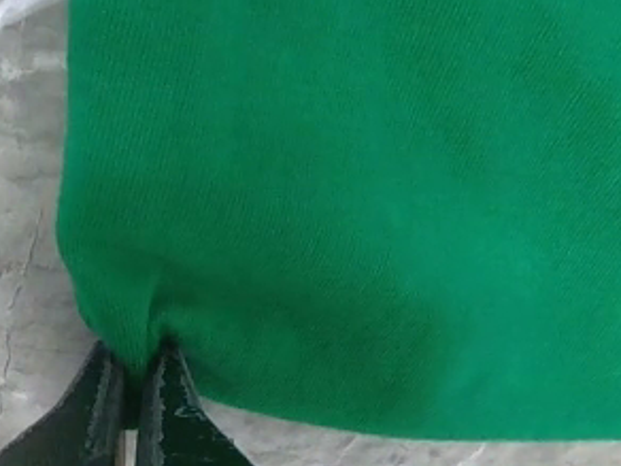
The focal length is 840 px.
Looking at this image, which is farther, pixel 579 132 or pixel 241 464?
pixel 579 132

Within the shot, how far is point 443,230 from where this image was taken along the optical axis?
14.4cm

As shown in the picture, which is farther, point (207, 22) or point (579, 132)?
point (579, 132)

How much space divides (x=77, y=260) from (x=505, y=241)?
73 mm

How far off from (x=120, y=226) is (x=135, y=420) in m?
0.04

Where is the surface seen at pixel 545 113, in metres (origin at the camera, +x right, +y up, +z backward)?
(0.037, 0.019, -0.141)

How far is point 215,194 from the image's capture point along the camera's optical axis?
0.13 meters

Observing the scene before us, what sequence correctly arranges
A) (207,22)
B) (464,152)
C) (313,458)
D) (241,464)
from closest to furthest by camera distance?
(241,464), (207,22), (464,152), (313,458)

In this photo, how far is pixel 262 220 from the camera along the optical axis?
134 mm

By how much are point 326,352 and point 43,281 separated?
0.170ft

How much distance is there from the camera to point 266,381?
153 millimetres

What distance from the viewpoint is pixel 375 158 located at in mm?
135

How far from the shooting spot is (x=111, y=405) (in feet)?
0.35

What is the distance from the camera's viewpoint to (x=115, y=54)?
11.8 cm

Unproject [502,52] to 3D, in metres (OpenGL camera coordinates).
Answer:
(0.029, 0.027, -0.134)

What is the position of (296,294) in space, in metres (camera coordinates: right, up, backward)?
(-0.003, -0.011, -0.143)

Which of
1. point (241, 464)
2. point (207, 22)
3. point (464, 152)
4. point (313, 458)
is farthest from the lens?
point (313, 458)

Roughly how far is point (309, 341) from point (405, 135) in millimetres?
40

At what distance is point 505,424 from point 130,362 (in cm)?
8.2

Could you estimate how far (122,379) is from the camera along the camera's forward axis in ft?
0.39

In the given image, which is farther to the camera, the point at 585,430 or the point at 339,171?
the point at 585,430

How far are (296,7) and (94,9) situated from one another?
0.03 m

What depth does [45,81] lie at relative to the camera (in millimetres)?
120
